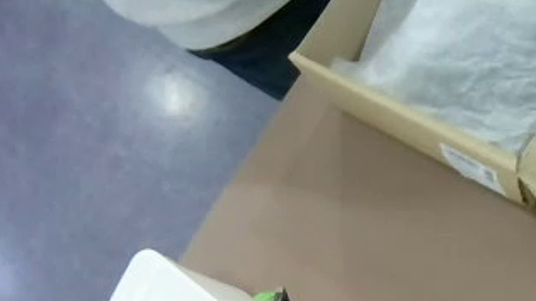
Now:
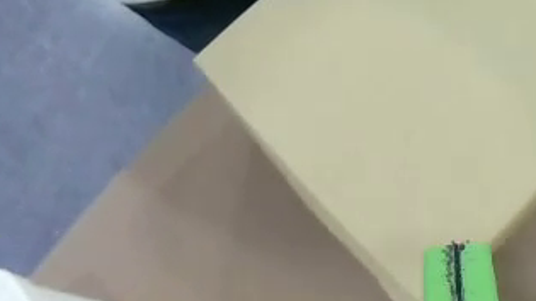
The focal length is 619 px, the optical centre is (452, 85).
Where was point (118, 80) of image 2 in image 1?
[195, 167]
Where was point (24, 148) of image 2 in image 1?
[119, 250]
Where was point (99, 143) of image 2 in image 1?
[190, 228]
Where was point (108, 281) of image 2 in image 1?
[237, 272]
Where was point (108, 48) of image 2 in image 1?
[179, 141]
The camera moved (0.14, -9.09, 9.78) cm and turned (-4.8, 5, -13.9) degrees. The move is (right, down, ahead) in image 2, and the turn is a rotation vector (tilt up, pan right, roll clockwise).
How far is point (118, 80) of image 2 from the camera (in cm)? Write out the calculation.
In image 1: (195, 167)
Lens distortion: too large to triangulate
Depth by eye ≈ 153.9 cm
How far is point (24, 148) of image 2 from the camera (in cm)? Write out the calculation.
In image 1: (119, 250)
Lens distortion: too large to triangulate
Depth by eye ≈ 147.1 cm
